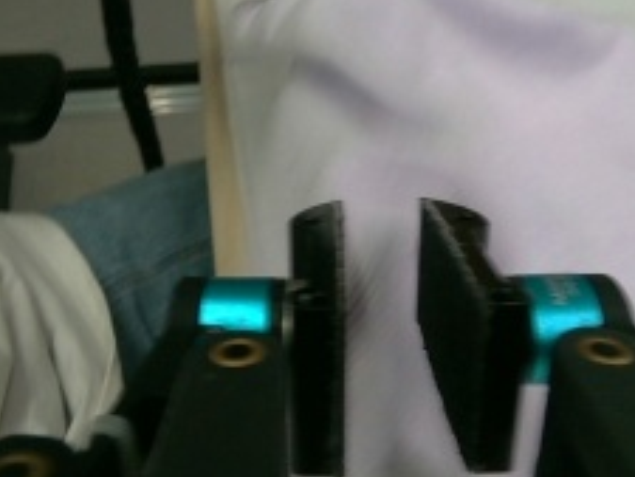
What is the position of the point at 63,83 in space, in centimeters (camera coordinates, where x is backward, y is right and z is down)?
(-44.4, -18.5, -11.3)

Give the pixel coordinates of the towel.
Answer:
(568, 105)

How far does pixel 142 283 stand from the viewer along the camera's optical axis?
14.53 inches

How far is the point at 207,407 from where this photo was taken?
6.1 cm

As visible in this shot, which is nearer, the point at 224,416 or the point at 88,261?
the point at 224,416

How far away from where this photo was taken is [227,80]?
352mm

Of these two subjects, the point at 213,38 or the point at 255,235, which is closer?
the point at 255,235

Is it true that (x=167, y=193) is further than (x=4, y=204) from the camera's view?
No

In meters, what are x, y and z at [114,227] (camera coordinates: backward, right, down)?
(-0.397, -0.131, -0.007)

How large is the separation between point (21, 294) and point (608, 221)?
28.4 centimetres

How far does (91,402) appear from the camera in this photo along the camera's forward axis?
11.45 inches

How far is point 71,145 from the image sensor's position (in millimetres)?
1316

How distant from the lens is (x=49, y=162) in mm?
1278

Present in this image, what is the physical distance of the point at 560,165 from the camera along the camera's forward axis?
284 millimetres

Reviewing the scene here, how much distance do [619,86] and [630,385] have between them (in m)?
0.293

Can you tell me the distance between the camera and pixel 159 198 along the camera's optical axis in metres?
0.417

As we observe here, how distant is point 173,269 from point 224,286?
30.2cm

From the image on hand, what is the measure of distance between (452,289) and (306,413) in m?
0.029
